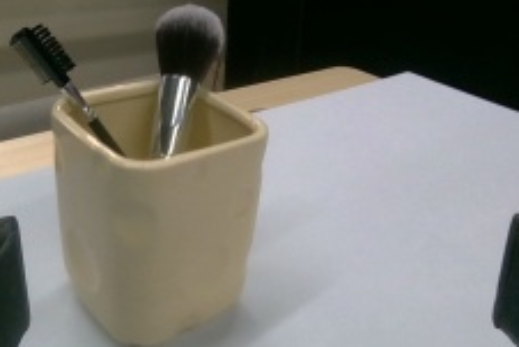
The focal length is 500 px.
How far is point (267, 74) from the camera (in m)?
1.567
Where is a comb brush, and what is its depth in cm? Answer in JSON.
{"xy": [49, 56], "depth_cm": 21.7}
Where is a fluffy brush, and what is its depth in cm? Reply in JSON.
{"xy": [182, 54], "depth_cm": 24.6}
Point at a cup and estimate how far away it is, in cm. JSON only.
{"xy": [161, 228], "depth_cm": 20.5}
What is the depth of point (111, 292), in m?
0.229
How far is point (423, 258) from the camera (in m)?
0.334
